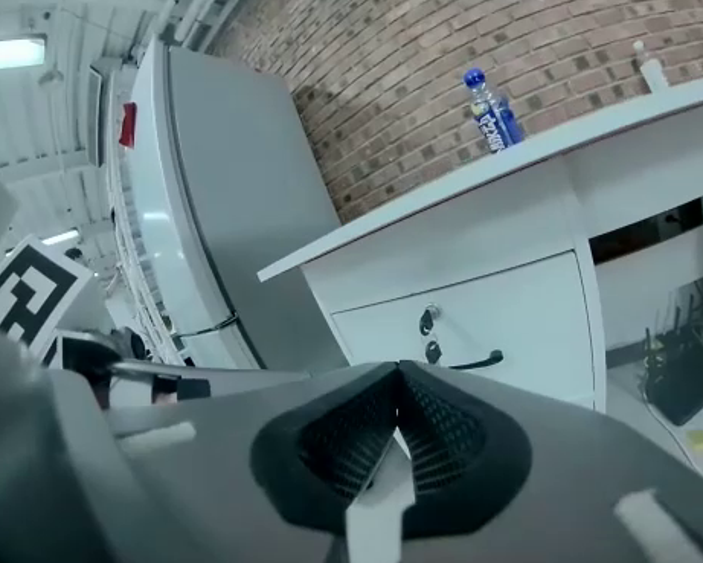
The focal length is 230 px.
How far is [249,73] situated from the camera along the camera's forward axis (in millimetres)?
625

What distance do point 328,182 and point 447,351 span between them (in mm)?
834

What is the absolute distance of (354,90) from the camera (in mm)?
679

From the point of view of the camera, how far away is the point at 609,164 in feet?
0.31

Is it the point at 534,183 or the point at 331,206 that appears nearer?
the point at 534,183

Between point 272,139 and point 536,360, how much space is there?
86.2 cm

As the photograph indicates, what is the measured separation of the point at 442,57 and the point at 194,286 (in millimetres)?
906

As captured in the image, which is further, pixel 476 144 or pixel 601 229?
pixel 476 144

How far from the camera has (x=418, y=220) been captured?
0.662 feet

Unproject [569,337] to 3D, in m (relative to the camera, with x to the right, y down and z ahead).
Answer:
(0.199, 0.061, 0.156)

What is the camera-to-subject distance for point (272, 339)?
556mm

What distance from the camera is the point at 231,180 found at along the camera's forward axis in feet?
1.80

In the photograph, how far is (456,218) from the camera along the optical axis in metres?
0.18

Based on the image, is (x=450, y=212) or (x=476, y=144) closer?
(x=450, y=212)

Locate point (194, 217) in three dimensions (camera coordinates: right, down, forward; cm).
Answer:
(-35.4, -13.1, 47.2)

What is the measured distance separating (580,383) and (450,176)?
25.0cm

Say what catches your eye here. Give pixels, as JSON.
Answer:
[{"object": "water bottle", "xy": [488, 110]}, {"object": "brick wall", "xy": [554, 6]}]

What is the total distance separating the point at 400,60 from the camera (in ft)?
1.80
